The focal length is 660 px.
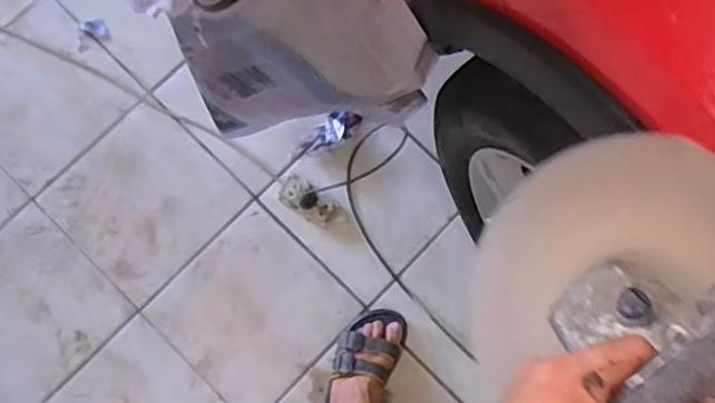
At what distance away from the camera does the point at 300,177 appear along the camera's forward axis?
1.260 m

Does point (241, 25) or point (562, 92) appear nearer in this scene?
point (562, 92)

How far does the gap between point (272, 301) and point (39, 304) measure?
429mm

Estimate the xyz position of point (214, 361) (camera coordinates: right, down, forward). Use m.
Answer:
(-0.265, 0.296, 1.226)

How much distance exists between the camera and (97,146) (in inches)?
50.65

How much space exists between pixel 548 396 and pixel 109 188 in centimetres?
111.9

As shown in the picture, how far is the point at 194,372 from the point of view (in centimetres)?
121.8

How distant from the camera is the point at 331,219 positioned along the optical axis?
125.3 cm

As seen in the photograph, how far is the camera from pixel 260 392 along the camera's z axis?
1.216 metres

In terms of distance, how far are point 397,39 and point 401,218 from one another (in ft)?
1.758

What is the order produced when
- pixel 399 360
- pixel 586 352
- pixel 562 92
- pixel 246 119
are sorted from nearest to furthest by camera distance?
1. pixel 586 352
2. pixel 562 92
3. pixel 246 119
4. pixel 399 360

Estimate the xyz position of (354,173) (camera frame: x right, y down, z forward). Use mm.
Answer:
(-5, -54, 1269)

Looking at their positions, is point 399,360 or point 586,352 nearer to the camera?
point 586,352

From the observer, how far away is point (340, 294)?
1243 mm

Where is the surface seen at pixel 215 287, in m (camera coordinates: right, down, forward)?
(-0.269, 0.164, 1.254)

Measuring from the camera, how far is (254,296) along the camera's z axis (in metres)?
1.253

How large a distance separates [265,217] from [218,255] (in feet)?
0.375

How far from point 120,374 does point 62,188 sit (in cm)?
37.0

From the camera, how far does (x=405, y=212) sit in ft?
4.139

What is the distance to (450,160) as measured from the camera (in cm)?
107.4

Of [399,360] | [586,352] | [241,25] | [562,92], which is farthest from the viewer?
[399,360]

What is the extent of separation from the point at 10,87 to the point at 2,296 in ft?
1.354

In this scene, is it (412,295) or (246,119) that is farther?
(412,295)
